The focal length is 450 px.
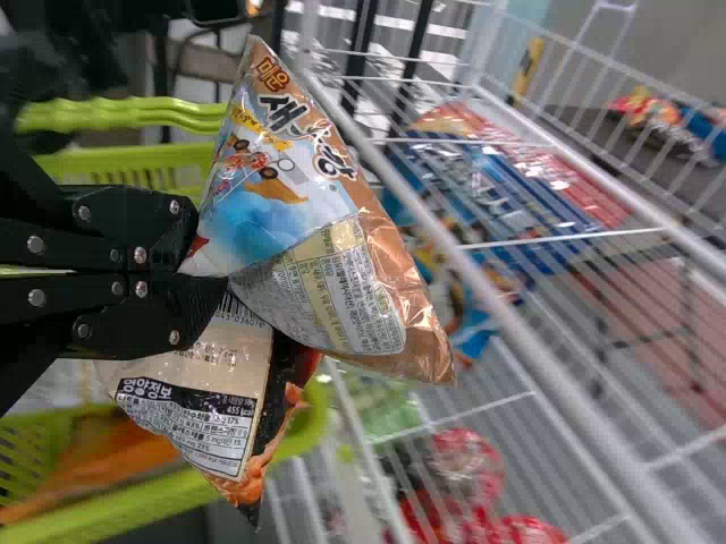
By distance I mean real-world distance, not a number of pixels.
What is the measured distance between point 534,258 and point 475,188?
0.104 meters

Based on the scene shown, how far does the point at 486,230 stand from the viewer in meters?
0.483

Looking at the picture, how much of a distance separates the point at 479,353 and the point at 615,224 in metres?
0.206

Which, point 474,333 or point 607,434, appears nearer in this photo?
point 607,434

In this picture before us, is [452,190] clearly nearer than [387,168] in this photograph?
No

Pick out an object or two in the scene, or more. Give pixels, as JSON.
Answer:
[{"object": "snack bag", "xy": [272, 215]}, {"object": "green basket", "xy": [288, 455]}]

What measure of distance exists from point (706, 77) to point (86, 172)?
1981 mm

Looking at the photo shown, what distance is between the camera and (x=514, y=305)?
1.530 ft

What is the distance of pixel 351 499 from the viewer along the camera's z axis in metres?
0.721

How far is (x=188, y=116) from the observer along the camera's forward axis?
0.986ft

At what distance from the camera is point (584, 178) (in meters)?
0.490

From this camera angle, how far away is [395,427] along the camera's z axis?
74.3 centimetres

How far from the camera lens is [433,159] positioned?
53.4 centimetres

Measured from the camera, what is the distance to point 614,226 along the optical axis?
1.479 ft

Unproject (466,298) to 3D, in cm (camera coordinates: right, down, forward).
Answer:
(10.7, 3.2, 48.8)

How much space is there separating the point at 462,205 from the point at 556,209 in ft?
0.326

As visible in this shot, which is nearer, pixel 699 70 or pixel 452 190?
pixel 452 190

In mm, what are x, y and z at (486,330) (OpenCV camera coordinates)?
(134, 70, 508)
